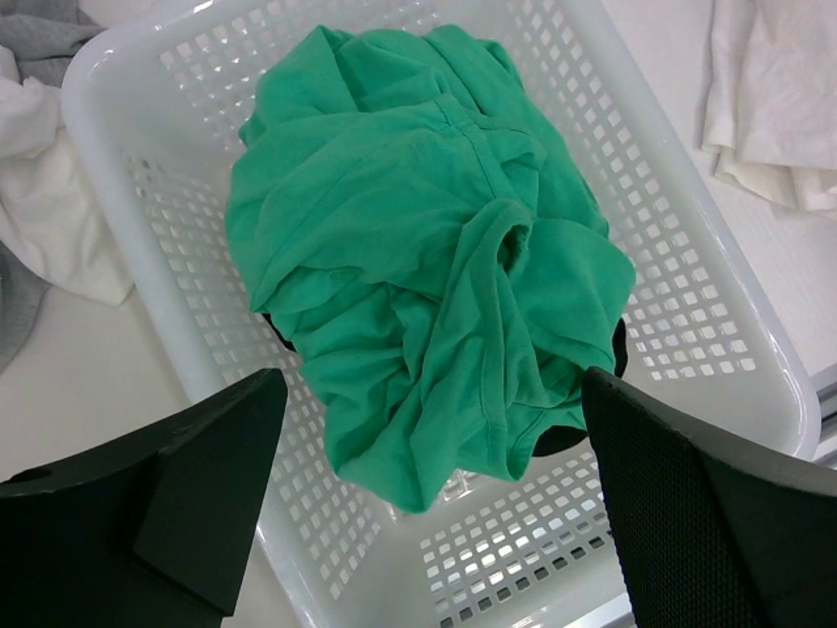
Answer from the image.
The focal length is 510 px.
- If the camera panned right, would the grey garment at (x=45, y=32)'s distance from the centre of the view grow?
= yes
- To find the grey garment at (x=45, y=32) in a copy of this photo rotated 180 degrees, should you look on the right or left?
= right
